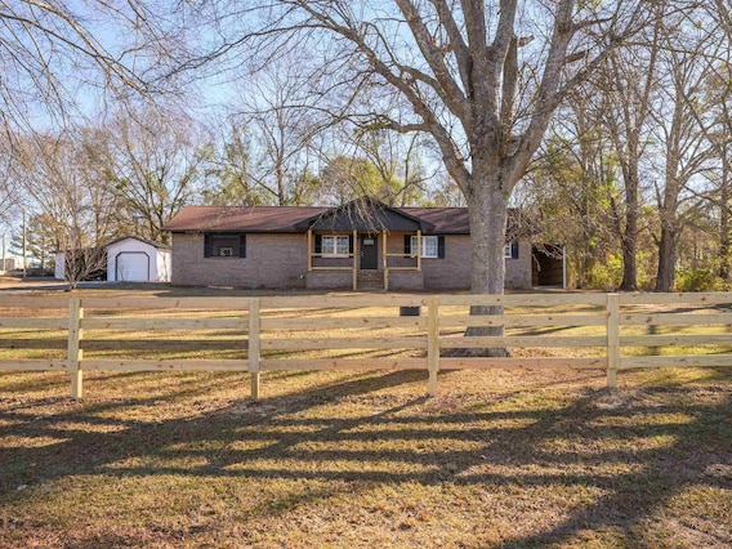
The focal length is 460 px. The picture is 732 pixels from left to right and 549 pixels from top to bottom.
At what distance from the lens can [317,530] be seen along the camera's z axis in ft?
9.18

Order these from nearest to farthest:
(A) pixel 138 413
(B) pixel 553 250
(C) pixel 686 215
(A) pixel 138 413
(C) pixel 686 215
(B) pixel 553 250

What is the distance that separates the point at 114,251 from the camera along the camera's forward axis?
97.8 ft

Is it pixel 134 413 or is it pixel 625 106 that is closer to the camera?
pixel 134 413

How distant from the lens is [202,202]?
36041mm

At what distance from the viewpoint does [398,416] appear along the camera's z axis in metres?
4.73

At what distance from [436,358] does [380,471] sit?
6.40ft

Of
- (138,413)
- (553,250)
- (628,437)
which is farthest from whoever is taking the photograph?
(553,250)

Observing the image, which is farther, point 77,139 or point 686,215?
point 686,215

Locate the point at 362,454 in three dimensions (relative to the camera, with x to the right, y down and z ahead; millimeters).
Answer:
(-24, 1509, 3864)

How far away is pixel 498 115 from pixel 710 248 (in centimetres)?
2153

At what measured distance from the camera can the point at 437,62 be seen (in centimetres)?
673

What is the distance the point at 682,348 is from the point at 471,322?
476cm

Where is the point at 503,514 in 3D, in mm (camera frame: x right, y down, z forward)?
(889, 1553, 2946)

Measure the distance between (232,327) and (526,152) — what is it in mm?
4971

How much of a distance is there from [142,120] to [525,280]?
20.3m

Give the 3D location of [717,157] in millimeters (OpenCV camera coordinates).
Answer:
(13782, -4572, 17621)

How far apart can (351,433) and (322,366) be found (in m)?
1.07

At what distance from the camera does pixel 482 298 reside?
5474 millimetres

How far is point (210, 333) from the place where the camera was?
10.4 m

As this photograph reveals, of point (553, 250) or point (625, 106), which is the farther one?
point (553, 250)

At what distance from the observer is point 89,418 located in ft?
15.8

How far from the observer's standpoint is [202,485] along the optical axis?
3369 millimetres
